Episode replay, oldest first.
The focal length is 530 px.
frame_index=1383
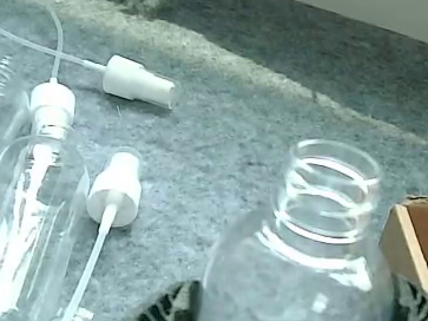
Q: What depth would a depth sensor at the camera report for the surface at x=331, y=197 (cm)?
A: 11.3 centimeters.
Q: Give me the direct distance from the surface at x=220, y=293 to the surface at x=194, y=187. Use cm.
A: 16.2 centimeters.
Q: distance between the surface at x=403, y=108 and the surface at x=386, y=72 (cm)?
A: 4.3 centimeters.
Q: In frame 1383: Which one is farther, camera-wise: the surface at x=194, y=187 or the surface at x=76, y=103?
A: The surface at x=76, y=103.
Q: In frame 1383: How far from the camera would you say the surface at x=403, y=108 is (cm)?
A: 34.9 centimeters.
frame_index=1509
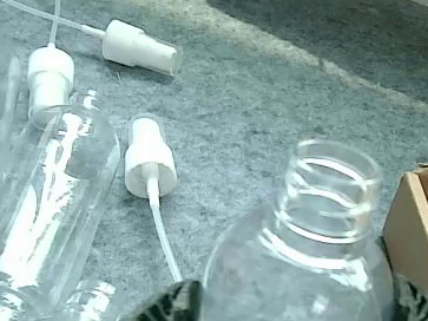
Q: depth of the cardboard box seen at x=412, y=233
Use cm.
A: 20.5 centimeters.
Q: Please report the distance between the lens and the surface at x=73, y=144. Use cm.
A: 27.2 centimeters.
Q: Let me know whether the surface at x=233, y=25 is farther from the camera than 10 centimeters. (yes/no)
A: Yes.
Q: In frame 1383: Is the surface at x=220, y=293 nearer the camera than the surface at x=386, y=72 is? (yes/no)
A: Yes.
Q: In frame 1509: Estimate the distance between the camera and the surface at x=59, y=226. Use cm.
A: 23.6 centimeters.
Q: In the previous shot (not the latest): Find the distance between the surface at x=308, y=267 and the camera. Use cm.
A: 11.3 centimeters.
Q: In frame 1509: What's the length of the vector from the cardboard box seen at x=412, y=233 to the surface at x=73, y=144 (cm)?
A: 16.6 centimeters.
